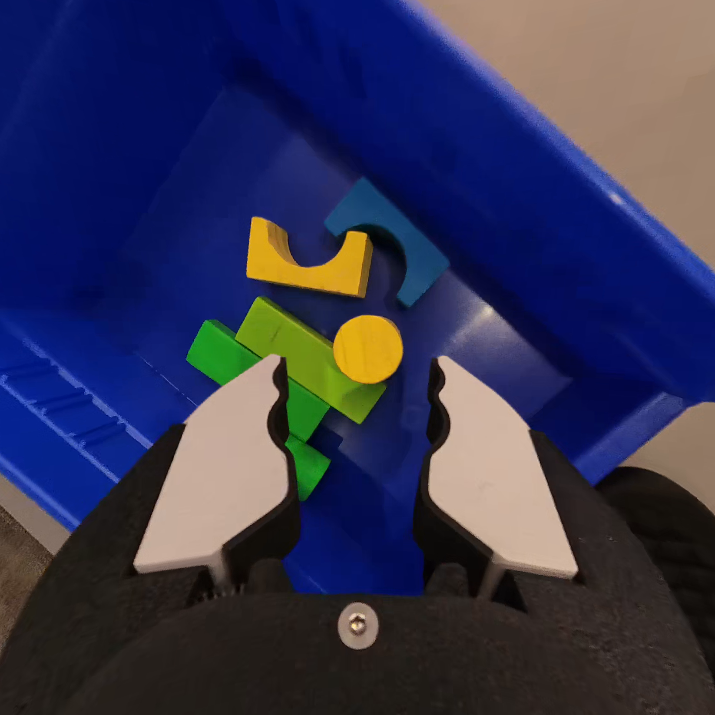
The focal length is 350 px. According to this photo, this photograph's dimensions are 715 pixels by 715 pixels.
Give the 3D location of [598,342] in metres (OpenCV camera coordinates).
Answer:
(0.115, -0.007, 0.166)

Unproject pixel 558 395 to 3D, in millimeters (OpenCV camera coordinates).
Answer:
(117, 23, 201)

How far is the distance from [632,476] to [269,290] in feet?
0.787

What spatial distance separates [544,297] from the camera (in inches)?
6.75

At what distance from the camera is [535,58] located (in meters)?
0.189

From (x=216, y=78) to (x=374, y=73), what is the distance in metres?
0.119

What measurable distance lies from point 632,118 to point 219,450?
247 millimetres

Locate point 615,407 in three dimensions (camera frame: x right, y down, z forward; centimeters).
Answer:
(12.3, 2.5, 16.4)

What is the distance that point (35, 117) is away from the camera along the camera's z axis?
15.2 centimetres

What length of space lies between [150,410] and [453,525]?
0.646 feet

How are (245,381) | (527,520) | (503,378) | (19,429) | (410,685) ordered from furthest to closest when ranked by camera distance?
(503,378), (19,429), (245,381), (527,520), (410,685)

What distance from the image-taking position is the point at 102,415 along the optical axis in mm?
182

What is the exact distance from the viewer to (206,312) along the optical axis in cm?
22.5

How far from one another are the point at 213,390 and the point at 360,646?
20.8 centimetres

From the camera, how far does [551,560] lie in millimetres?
59

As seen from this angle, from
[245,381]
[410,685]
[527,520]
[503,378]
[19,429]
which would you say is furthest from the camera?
[503,378]

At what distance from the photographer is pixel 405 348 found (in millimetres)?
211

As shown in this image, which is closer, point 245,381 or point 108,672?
point 108,672

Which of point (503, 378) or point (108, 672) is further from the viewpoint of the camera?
point (503, 378)

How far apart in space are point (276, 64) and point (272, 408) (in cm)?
18.3

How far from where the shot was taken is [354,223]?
0.579 feet

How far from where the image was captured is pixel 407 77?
12.2 centimetres
